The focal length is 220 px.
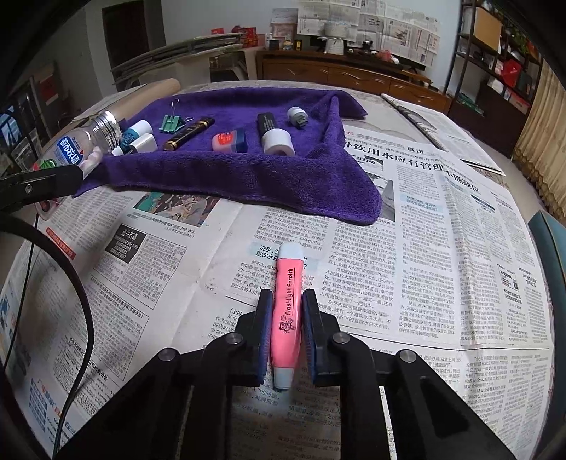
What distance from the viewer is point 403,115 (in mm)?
330

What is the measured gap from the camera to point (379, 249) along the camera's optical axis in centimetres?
15.0

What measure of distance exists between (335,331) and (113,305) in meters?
0.154

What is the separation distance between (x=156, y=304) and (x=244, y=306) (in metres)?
0.062

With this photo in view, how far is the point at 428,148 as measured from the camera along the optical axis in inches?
9.40

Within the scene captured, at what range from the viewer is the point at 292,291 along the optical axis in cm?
12.1

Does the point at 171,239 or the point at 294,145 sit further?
the point at 294,145

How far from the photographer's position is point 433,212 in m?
0.174

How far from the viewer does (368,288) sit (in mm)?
133

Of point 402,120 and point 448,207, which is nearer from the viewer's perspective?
point 448,207

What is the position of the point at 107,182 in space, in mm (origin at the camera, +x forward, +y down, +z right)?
(198, -74, -226)

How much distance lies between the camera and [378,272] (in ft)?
0.457

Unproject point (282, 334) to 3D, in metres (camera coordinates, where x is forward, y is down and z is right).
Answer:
(0.107, 0.048, -0.003)

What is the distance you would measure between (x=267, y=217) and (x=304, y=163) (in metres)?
0.049

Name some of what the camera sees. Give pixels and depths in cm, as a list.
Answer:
- pink flashlight pen [286,311]: 11.4 cm

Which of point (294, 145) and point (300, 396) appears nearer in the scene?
point (300, 396)

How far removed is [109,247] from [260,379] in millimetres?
177

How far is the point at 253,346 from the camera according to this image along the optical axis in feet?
0.253
